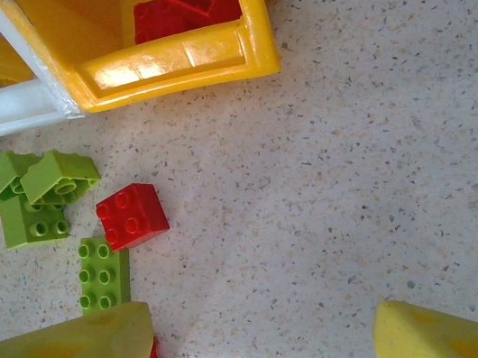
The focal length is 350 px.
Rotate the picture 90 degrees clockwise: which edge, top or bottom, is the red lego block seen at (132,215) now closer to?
top
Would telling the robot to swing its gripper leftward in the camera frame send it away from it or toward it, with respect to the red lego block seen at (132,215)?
toward it
